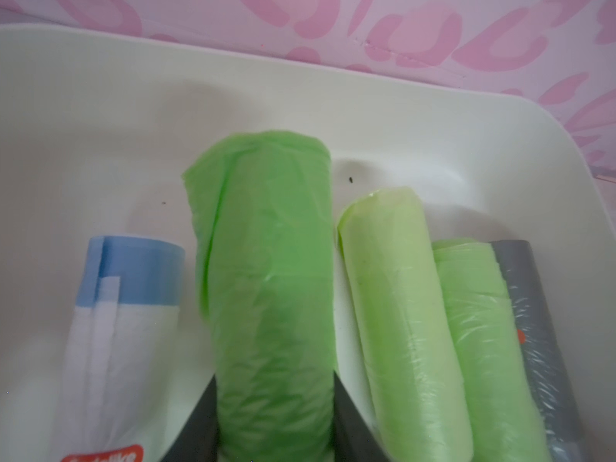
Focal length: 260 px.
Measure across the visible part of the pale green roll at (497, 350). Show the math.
True size ~ 3.9 cm
Endpoints: (458, 358), (519, 346)
Size in pixels = sqrt((519 - 458)**2 + (358 - 346)**2) = 62 px
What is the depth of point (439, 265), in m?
0.173
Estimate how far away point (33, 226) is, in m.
0.147
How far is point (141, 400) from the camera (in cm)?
10.7
